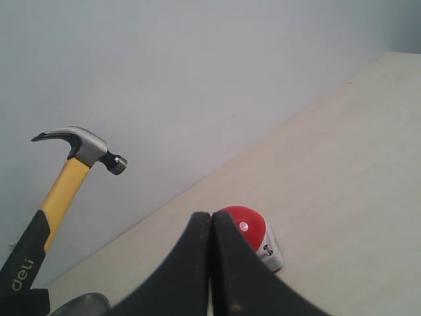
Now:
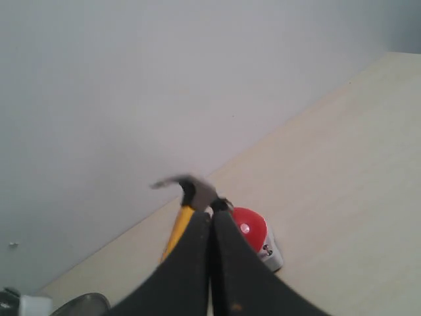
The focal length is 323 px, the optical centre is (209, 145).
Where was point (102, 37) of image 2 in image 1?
[103, 37]
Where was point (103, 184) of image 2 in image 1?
[103, 183]
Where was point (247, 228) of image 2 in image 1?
[246, 226]
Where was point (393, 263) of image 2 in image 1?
[393, 263]
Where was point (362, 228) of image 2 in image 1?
[362, 228]
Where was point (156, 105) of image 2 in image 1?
[156, 105]
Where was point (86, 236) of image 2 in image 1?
[86, 235]
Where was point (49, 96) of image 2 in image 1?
[50, 96]
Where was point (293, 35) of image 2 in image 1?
[293, 36]
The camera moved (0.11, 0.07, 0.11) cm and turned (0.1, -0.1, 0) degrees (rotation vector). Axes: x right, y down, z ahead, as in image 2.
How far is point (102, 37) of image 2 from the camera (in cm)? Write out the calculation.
In image 1: (103, 37)
Lens distortion: small
Corrected for the turn = (103, 37) rotated by (-0.1, 0.1, 0) degrees = (104, 38)
Shift in x = 104 − 102 = 2 px, too small to triangulate
Depth by eye ≈ 51.3 cm
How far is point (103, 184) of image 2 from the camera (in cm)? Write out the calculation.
In image 1: (103, 183)
Lens distortion: small
Corrected for the turn = (103, 183) rotated by (-0.1, 0.1, 0) degrees = (104, 184)
Shift in x = 104 − 103 = 1 px, too small to triangulate
Depth by eye ≈ 61.8 cm
